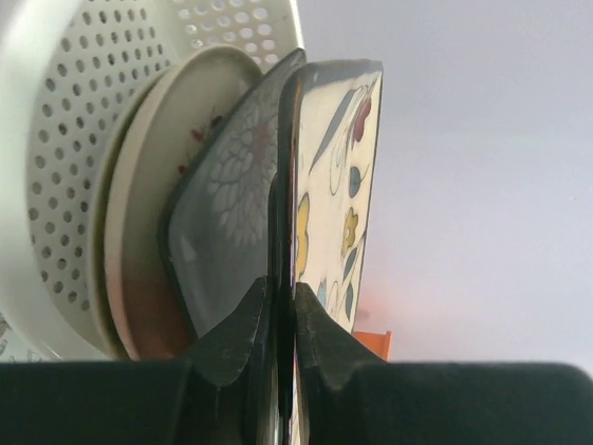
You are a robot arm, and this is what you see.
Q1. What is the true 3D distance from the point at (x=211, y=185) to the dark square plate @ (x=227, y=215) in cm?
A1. 2.3 cm.

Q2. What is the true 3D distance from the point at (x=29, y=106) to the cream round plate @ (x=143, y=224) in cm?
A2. 9.9 cm.

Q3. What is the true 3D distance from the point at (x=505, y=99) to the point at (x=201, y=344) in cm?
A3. 33.5 cm.

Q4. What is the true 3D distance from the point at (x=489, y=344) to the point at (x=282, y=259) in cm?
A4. 73.5 cm.

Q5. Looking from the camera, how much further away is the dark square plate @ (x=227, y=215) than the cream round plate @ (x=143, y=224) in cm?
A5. 3.8 cm.

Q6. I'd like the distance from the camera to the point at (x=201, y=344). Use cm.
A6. 8.6 cm.

